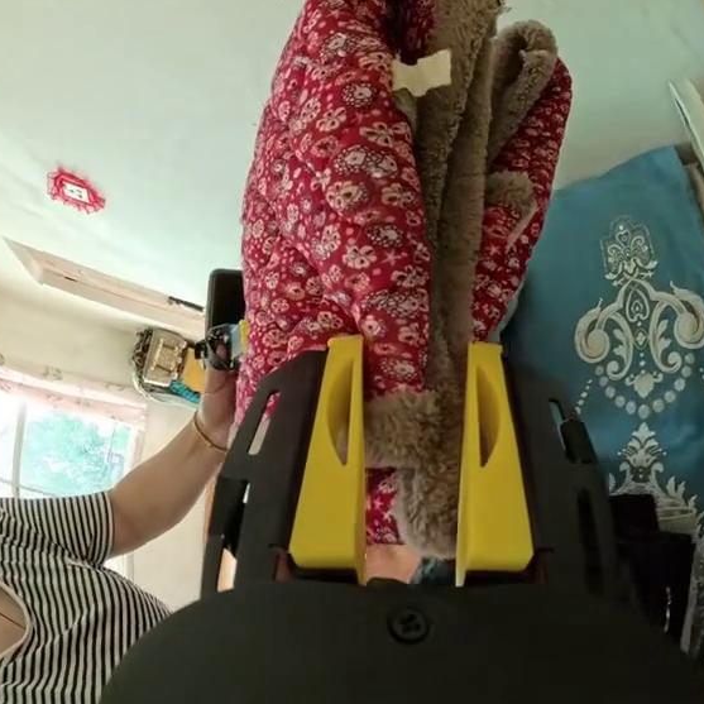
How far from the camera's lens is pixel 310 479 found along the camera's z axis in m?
0.075

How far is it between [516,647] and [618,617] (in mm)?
19

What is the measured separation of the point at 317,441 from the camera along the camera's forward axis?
83 mm

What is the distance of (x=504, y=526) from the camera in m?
0.061

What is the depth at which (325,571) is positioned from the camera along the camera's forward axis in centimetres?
6.1

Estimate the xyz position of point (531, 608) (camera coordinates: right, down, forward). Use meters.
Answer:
(0.026, 0.041, 0.042)

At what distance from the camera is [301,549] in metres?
0.063

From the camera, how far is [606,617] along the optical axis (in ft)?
0.123

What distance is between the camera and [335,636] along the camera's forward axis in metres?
0.043

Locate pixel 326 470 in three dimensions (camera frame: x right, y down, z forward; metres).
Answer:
(-0.006, 0.026, 0.077)

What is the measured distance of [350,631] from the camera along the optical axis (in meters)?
0.044

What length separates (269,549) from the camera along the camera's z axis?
0.063 metres

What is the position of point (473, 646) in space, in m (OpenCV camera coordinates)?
(0.016, 0.044, 0.039)
